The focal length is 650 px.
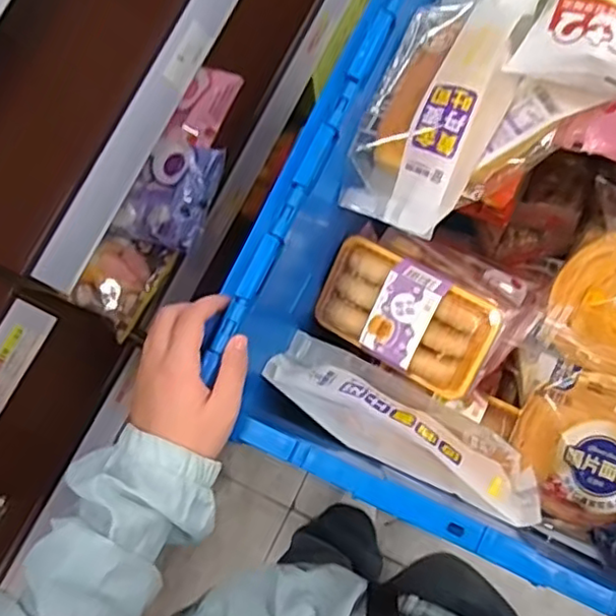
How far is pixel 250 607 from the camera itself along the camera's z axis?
442 millimetres

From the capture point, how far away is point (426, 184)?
1.617ft

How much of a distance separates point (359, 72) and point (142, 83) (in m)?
0.237

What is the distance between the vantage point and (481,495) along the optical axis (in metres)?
0.490

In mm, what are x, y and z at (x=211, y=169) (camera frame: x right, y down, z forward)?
(-122, -179, 866)

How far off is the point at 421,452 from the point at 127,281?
0.491 meters

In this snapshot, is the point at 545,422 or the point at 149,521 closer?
the point at 149,521

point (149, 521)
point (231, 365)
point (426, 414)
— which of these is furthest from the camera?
point (426, 414)

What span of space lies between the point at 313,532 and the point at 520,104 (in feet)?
2.985

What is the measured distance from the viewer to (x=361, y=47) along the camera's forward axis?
0.481m

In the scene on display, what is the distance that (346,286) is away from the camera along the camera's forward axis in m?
0.583

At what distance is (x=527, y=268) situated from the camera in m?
0.736

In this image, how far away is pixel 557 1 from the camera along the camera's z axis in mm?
475

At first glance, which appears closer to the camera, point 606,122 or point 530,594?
point 606,122

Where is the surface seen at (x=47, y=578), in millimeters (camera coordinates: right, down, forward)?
(-141, 148, 366)

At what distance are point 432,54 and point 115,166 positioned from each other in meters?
0.302

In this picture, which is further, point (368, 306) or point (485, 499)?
point (368, 306)

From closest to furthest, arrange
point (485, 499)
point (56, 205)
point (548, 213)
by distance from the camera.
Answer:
point (485, 499) → point (56, 205) → point (548, 213)

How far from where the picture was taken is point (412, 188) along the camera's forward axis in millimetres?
503

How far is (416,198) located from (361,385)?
0.524 ft

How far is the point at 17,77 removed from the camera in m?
0.640

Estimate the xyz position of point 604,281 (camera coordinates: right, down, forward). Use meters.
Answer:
(0.250, -0.023, 0.530)

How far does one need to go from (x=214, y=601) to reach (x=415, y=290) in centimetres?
28.4
